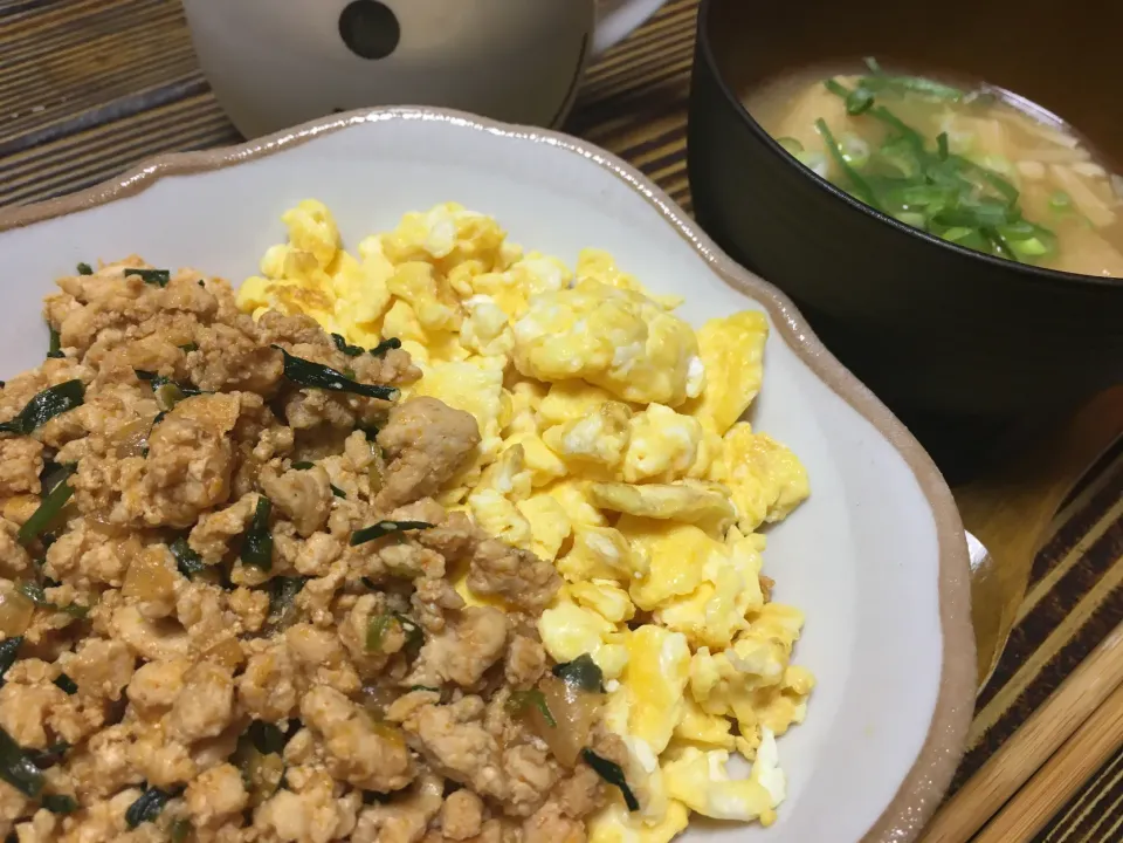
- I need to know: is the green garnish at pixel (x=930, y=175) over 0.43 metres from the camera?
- no
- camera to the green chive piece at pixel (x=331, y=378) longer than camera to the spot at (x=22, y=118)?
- no
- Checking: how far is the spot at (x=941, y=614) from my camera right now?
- Around 21.0 centimetres.
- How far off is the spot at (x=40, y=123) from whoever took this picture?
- 30.9 centimetres from the camera.
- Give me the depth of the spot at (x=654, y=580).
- Roughly 21.9 centimetres.
